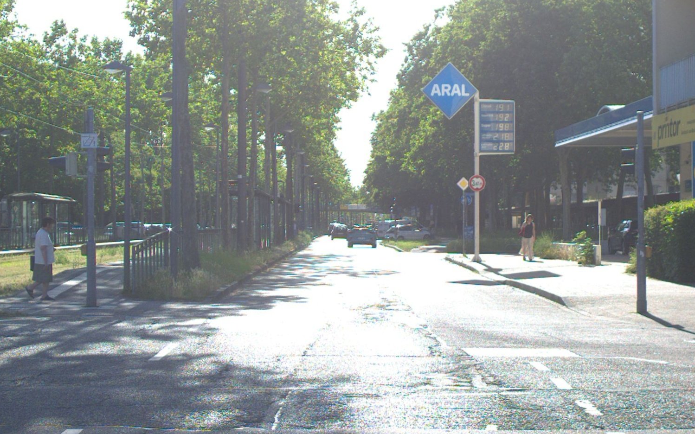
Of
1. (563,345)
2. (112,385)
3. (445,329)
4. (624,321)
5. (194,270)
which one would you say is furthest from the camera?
(194,270)

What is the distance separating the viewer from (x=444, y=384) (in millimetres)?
14210

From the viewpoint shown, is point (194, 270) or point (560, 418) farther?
point (194, 270)

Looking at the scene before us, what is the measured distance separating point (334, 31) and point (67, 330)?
39483 mm

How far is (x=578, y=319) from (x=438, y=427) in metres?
14.2

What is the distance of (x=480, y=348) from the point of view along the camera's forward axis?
18.7 metres

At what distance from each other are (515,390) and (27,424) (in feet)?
14.7

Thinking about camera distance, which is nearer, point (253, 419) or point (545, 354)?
point (253, 419)

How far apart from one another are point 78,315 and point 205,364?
27.4ft

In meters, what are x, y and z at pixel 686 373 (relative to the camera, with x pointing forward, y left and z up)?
(15.53, -3.32, -1.52)

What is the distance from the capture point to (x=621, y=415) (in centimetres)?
1221

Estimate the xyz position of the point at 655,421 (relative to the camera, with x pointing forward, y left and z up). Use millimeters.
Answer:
(11800, -2285, -1513)

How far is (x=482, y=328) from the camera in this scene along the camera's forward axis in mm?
22831

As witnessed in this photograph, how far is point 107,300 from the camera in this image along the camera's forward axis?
28.2 m

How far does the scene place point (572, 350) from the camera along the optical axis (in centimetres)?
1887

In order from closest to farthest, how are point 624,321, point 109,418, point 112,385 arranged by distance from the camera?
1. point 109,418
2. point 112,385
3. point 624,321

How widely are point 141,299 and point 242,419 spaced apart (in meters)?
16.8

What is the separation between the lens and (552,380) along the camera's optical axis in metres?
14.7

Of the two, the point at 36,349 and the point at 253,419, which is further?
the point at 36,349

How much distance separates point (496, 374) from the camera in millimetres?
15187

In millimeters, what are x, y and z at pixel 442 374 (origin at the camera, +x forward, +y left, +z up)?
(15285, -918, -1505)

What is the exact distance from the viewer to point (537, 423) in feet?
38.1

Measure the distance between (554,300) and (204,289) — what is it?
6.79 meters
